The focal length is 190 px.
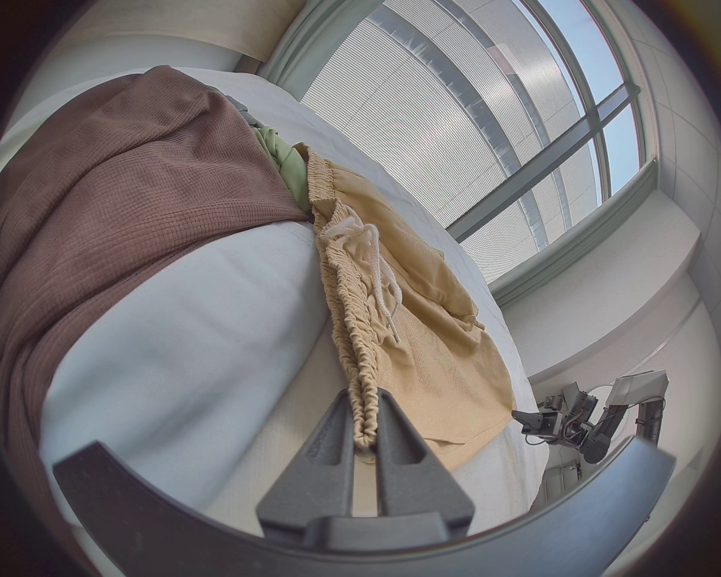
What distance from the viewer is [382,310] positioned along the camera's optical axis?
131mm

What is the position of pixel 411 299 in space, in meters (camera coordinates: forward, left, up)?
(0.244, -0.066, -0.013)

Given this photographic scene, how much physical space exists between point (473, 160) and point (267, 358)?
4.879 ft

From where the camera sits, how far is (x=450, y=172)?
107.7 centimetres

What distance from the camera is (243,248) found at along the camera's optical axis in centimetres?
10.3

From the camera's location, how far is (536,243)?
137.7 centimetres

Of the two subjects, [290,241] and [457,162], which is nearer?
[290,241]

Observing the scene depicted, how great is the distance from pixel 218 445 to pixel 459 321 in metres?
0.345

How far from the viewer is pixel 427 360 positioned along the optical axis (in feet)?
0.660

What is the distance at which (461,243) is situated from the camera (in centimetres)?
137.5

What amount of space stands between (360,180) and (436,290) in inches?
7.08

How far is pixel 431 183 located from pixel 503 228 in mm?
714

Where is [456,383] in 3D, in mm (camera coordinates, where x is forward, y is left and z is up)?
(225, -128, -125)

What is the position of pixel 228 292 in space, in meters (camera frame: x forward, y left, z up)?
(0.083, 0.064, -0.001)

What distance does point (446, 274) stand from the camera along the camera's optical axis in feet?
0.893

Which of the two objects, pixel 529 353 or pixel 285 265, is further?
pixel 529 353

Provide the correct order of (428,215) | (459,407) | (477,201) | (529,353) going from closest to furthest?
1. (459,407)
2. (428,215)
3. (477,201)
4. (529,353)

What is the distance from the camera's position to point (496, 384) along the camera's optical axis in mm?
294

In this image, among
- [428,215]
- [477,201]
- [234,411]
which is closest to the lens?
[234,411]

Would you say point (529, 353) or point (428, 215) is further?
point (529, 353)

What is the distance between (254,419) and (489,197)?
1661mm

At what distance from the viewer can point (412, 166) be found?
1048 millimetres

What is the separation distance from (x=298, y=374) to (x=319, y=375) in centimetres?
1.6
